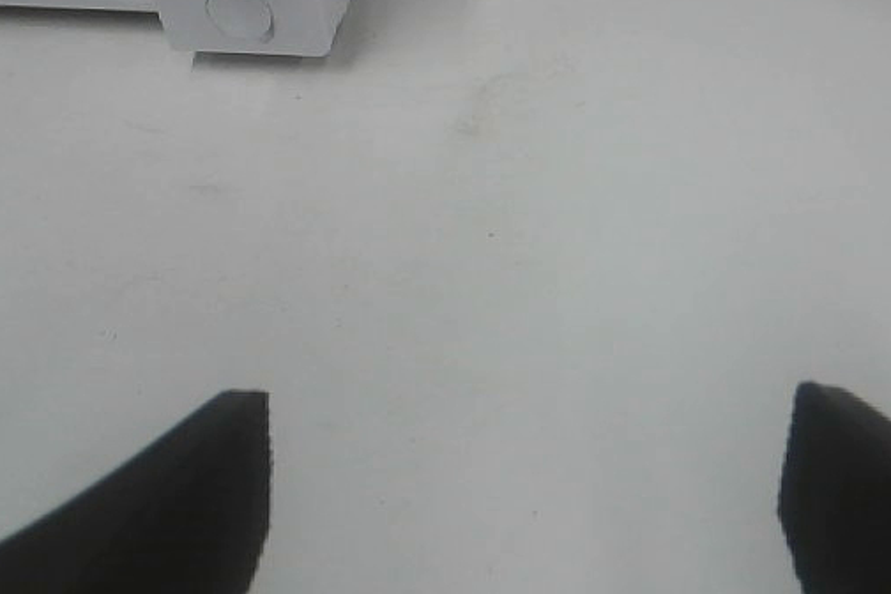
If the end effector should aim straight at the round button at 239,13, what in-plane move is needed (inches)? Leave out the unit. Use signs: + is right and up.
-5.9, 0.2
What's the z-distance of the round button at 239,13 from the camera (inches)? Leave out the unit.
19.2
